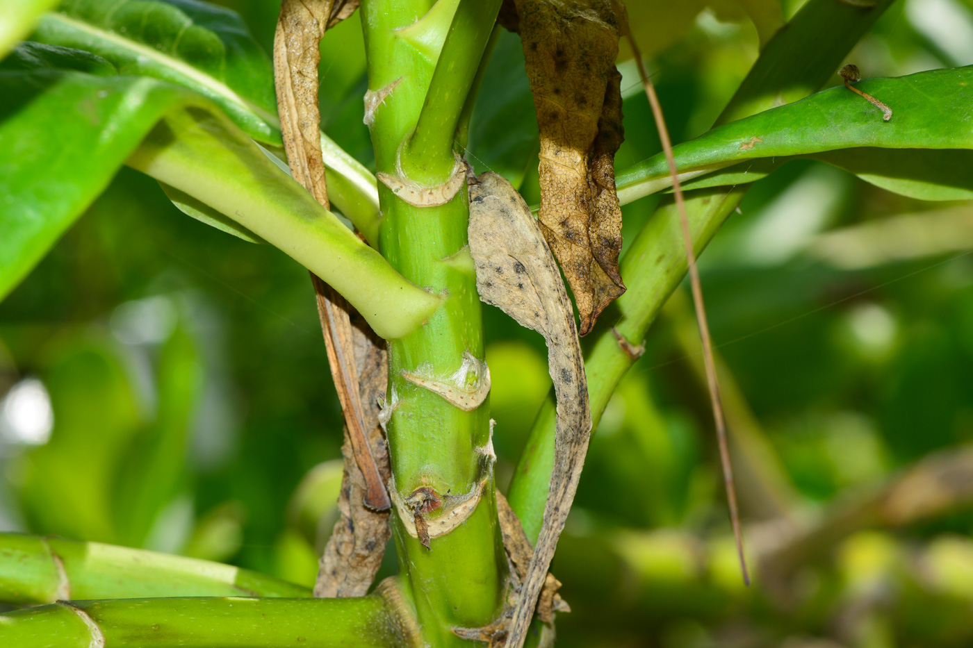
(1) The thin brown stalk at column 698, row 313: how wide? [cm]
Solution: 0.1 cm
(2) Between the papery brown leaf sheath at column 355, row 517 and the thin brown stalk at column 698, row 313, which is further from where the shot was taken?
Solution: the papery brown leaf sheath
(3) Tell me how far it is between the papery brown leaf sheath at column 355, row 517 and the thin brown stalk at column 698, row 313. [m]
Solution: 0.055 m
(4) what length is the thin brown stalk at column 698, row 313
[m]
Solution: 0.062 m
